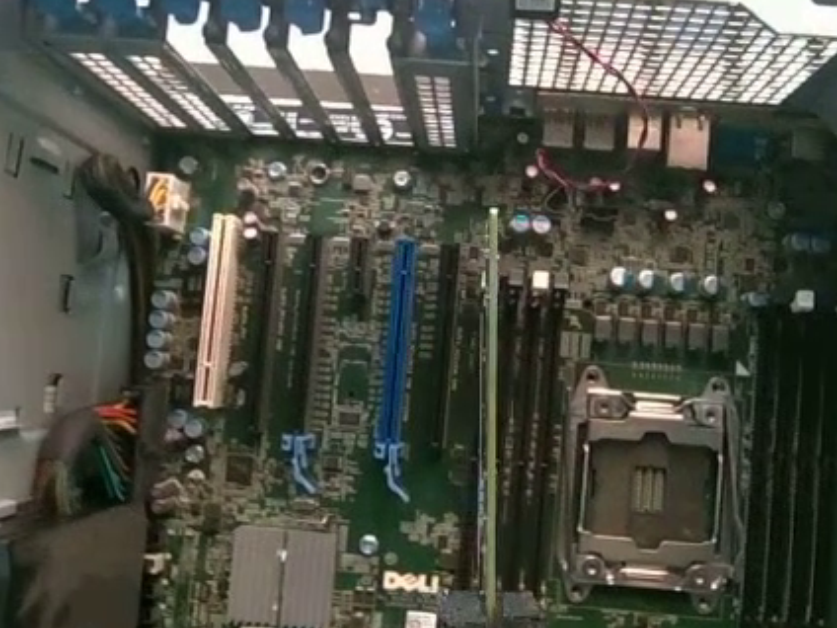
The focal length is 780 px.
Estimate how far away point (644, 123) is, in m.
0.33
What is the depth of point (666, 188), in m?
0.35
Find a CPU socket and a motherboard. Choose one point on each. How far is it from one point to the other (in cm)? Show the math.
CPU socket: at (648, 508), depth ≈ 33.9 cm
Motherboard: at (658, 435), depth ≈ 34.1 cm
Gap across the image ≈ 3.2 cm
Depth gap = 34.1 - 33.9 = 0.2 cm
Straight-line distance = √(gap across the image² + depth gap²) = √(3.2² + 0.2²) = 3.2 cm
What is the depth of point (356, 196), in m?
0.36
